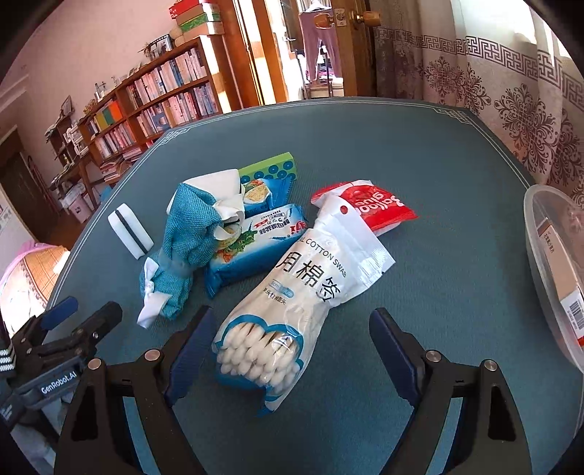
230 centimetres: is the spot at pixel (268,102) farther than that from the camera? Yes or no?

No.

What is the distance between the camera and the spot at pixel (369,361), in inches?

Approximately 4.7 inches.

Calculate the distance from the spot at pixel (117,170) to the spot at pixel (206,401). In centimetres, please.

Approximately 220.9 centimetres.

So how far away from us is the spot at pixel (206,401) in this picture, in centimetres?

Approximately 11.7 centimetres.

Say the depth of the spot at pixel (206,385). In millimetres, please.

Approximately 124 millimetres.

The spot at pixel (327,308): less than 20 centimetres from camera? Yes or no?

Yes.

